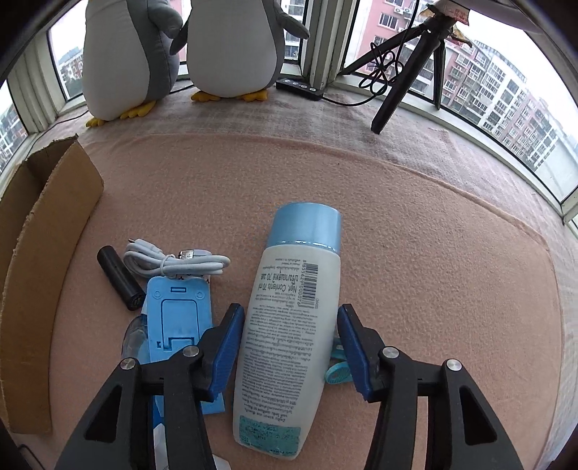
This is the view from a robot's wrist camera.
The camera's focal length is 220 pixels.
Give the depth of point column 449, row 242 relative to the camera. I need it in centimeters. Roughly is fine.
17 cm

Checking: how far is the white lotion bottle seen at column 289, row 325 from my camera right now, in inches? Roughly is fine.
4 in

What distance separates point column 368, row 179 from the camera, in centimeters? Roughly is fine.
19 cm

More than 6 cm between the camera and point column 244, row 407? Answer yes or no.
yes

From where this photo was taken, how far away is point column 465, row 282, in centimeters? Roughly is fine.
15 cm

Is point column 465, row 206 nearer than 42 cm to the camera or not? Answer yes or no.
yes

